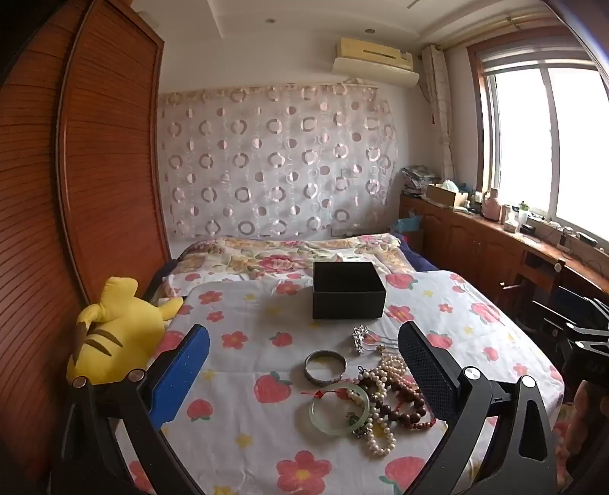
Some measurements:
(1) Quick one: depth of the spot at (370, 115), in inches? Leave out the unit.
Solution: 74.4
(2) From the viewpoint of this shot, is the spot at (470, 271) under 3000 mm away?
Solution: yes
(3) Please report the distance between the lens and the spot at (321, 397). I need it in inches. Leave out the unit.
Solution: 9.8
